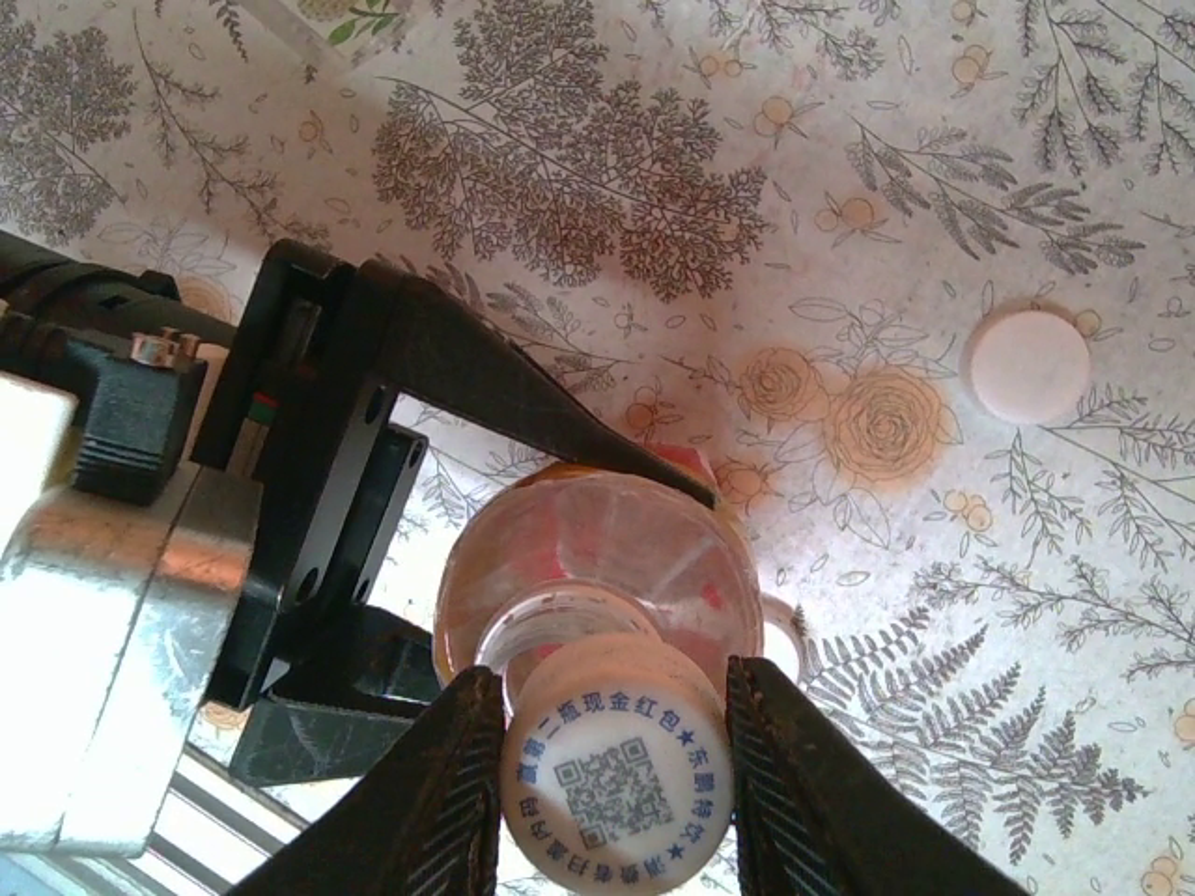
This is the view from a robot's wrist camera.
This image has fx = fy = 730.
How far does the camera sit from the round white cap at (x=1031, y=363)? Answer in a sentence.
The z-distance from the camera to the round white cap at (x=1031, y=363) is 24.6 cm.
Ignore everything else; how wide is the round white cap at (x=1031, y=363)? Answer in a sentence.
From the image, the width of the round white cap at (x=1031, y=363) is estimated at 3.9 cm.
